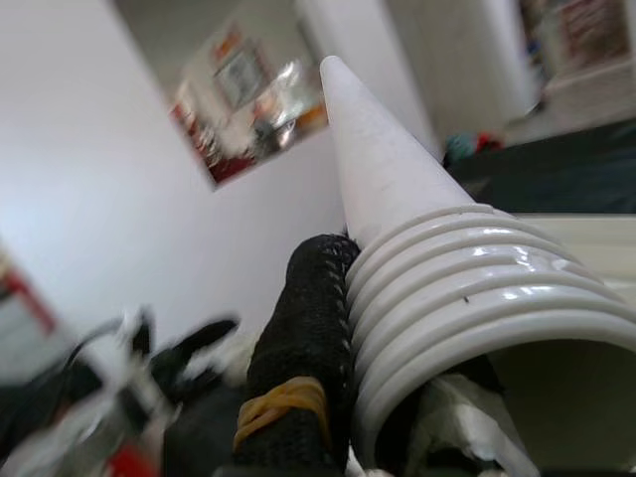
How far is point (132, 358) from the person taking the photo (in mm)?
375

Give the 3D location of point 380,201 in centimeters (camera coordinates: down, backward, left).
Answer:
(-0.8, -9.2, -1.4)

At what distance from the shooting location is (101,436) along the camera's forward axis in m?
0.346

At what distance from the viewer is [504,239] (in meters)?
0.067

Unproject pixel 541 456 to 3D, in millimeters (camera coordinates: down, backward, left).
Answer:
(44, -81, -45)

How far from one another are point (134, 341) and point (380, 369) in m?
0.369

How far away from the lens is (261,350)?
6.9 centimetres

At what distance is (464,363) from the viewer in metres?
0.061

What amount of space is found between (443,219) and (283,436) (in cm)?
4.5

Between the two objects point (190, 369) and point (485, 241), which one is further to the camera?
point (190, 369)

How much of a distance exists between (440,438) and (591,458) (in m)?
0.039

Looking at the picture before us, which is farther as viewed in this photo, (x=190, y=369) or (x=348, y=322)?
(x=190, y=369)

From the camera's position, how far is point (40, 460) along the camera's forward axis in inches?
12.72

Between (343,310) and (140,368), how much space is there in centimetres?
36.9

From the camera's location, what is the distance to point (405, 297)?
0.210 feet

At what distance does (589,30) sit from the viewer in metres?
1.004

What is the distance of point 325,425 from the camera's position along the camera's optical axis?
62 mm

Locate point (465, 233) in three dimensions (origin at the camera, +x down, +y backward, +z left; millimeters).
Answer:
(-1, -68, -25)
